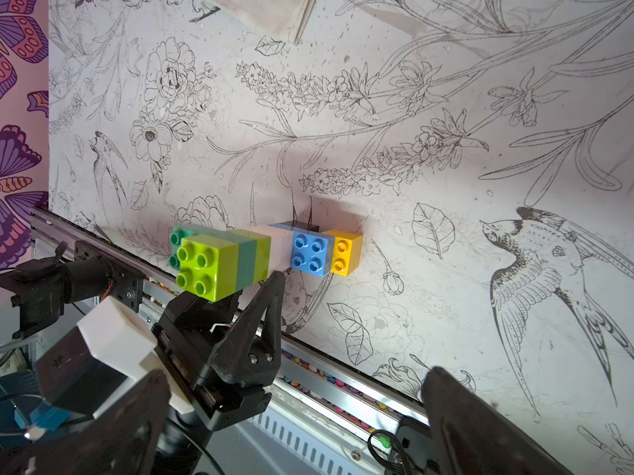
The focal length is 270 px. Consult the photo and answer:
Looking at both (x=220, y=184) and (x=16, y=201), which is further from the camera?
(x=16, y=201)

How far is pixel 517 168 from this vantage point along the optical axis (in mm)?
223

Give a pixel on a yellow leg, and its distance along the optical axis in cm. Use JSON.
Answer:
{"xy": [345, 252], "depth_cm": 24.8}

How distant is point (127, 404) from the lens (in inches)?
2.86

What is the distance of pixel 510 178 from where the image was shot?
225 millimetres

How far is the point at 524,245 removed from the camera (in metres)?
0.23

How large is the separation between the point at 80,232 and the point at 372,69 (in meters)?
0.59

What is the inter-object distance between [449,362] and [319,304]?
13.2 cm

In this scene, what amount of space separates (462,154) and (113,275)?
0.54m

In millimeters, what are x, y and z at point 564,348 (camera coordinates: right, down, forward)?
(190, 80, 225)

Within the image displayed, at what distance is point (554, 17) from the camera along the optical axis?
20.4 cm

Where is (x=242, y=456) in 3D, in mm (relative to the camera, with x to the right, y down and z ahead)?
(-106, 286, 371)

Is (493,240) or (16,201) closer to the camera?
(493,240)

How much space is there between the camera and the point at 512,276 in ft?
0.76

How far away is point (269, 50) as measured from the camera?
0.29m

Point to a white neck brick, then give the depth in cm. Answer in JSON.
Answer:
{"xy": [282, 246], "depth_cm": 22.6}

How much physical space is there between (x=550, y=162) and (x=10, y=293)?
58.5cm

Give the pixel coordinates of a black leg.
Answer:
(302, 226)

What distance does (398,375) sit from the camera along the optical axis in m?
0.28
